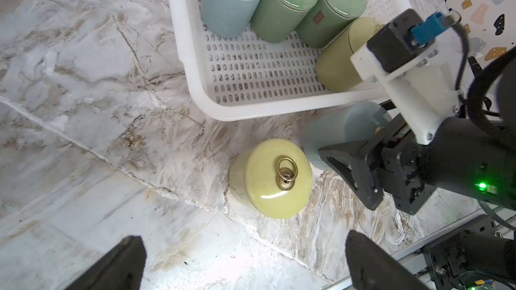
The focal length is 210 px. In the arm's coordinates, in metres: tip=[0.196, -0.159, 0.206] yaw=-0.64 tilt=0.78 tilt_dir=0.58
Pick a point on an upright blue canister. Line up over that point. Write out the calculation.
Upright blue canister: pixel (332, 131)
Going straight down, the gripper lands at: (198, 204)
Error right in the image ≈ 0.142 m
Error up in the image ≈ 0.079 m
Image right, in the arm's axes = (cos(yaw), sin(yaw)) = (cos(-0.64), sin(-0.64)) = (0.802, -0.597)
Image up, in the arm's axes = (-sin(yaw), cos(yaw)) = (0.597, 0.802)
Move = error right × image right + error up × image up = 0.142 × (0.802, -0.597) + 0.079 × (0.597, 0.802) = (0.161, -0.021) m
Target = tip + move = (0.196, -0.159) + (0.161, -0.021) = (0.357, -0.180) m
Distance to move = √(0.161² + (-0.021)²) = 0.162 m
Lined up already (within 0.02 m)? 0.162 ≥ 0.02, so no
